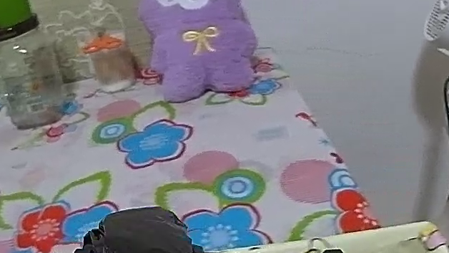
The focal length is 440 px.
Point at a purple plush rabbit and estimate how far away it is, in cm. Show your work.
Position in the image: (189, 3)
Endpoints: (150, 32), (242, 11)
Size in pixels = sqrt((242 - 150)^2 + (32 - 11)^2) = 94 px
Real size: about 12.3 cm
Depth = focal length * real size / size in pixels = 440 * 12.3 / 94 = 57.6 cm
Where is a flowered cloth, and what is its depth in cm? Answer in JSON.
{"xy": [245, 165], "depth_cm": 42.2}
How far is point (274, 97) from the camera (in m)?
0.529
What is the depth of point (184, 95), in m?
0.548
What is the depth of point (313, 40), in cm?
69.2
